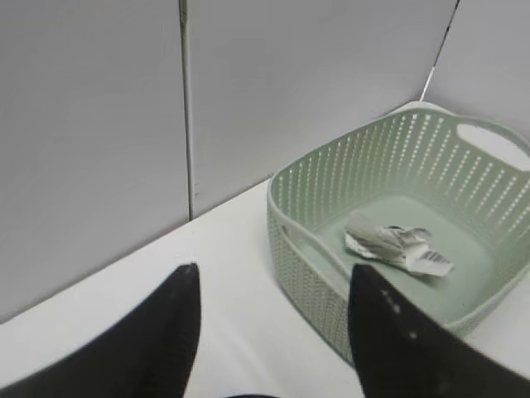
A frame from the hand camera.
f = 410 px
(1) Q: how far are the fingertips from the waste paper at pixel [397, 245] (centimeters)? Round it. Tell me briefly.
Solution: Close to 23 centimetres.
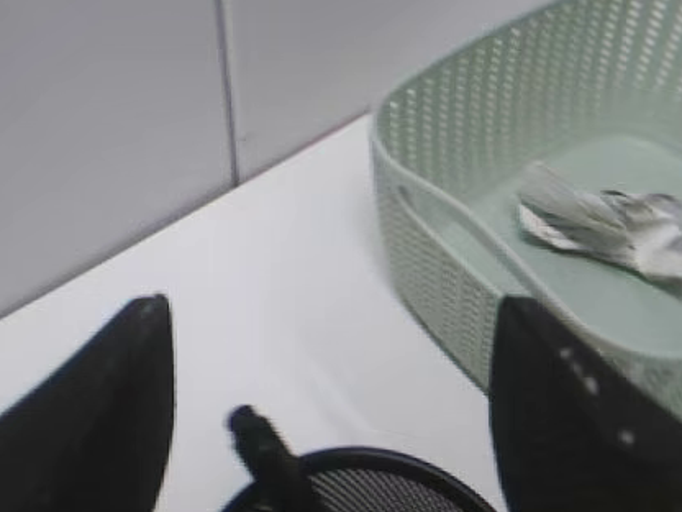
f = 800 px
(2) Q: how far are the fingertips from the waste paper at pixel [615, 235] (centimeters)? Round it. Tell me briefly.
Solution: Close to 28 centimetres.
